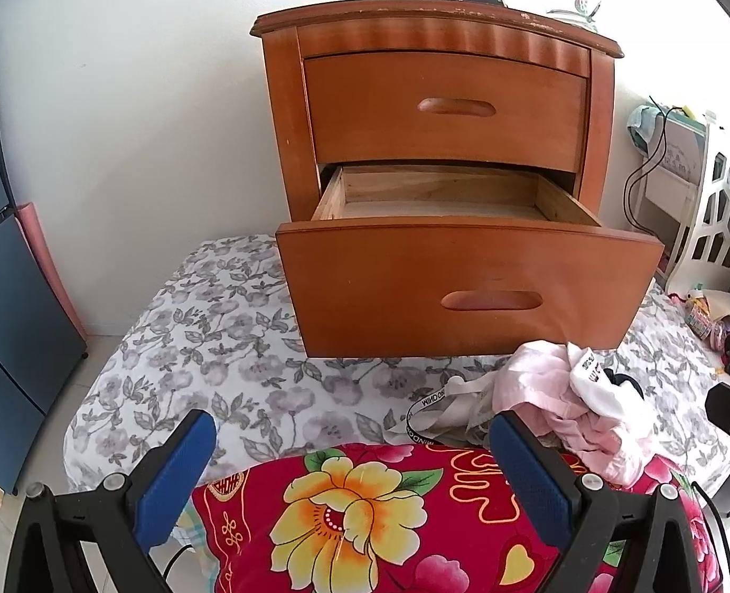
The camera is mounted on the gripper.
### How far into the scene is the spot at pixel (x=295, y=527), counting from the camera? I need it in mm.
That's 164 millimeters.

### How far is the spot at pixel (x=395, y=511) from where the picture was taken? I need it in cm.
Estimated at 16.6 centimeters.

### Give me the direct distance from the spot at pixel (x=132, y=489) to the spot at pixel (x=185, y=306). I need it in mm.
Roughly 668 millimeters in a straight line.

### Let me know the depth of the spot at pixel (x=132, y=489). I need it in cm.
Close to 5.6 centimeters.

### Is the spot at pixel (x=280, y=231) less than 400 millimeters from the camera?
yes

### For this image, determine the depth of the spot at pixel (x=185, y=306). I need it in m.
0.634 meters.

